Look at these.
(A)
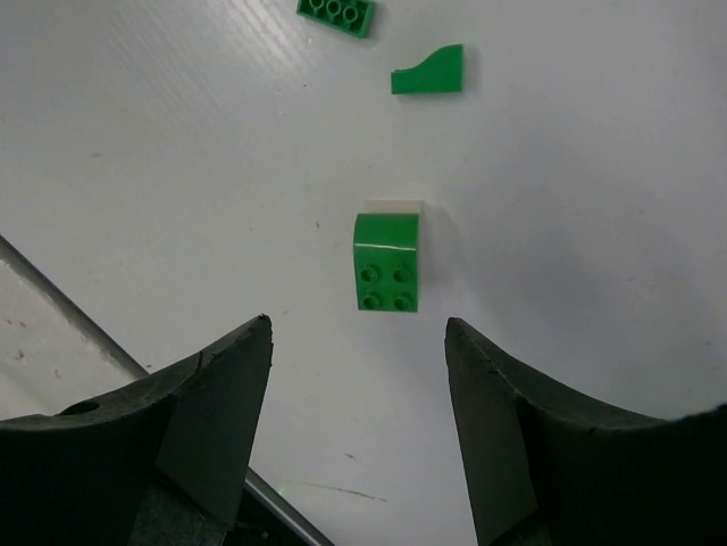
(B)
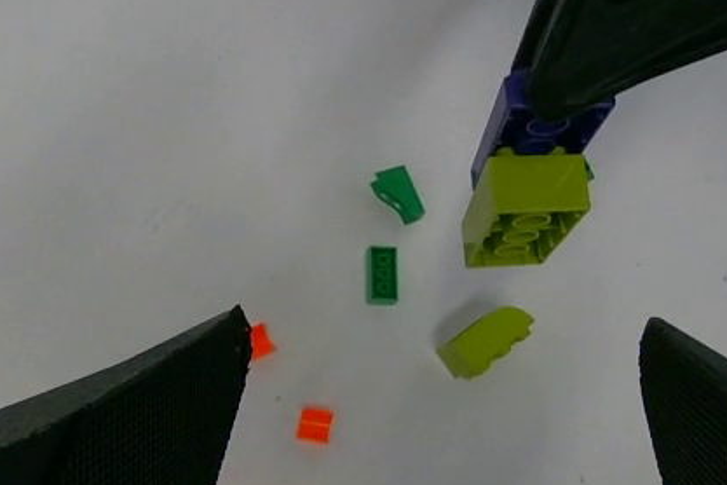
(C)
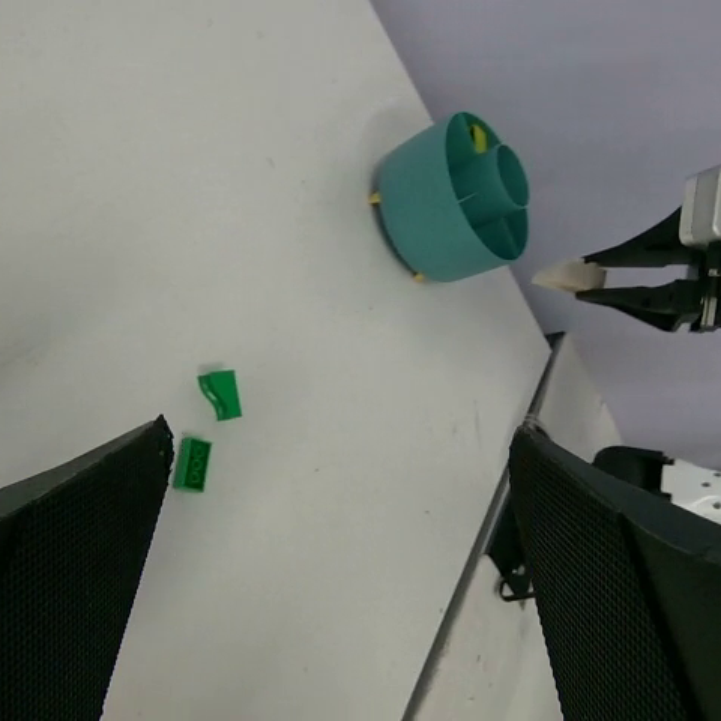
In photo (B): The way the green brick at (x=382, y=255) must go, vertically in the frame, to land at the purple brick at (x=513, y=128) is up.
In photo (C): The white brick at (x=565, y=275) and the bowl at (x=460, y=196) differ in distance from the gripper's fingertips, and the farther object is the bowl.
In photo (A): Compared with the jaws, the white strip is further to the right in the image.
